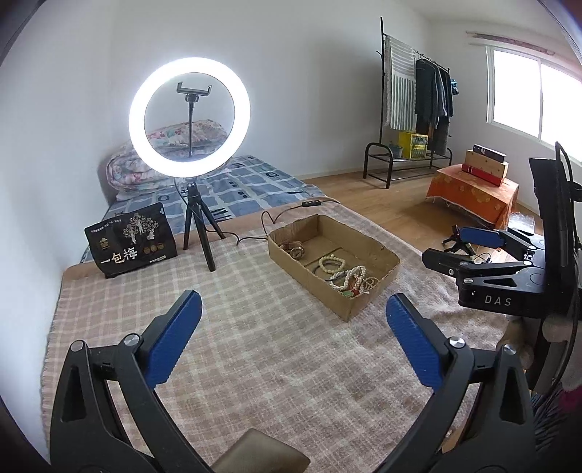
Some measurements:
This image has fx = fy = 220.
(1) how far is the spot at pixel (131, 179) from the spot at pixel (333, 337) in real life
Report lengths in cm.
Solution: 114.9
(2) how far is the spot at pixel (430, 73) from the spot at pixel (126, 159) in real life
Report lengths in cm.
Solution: 261.1
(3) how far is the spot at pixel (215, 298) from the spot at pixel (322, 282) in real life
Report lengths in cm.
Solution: 21.3
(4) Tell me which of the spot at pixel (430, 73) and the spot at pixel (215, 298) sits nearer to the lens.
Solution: spot at pixel (215, 298)
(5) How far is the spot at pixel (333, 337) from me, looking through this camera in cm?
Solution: 33.5
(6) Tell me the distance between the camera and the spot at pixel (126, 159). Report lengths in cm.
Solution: 86.1
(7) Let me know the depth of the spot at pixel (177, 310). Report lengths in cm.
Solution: 8.7
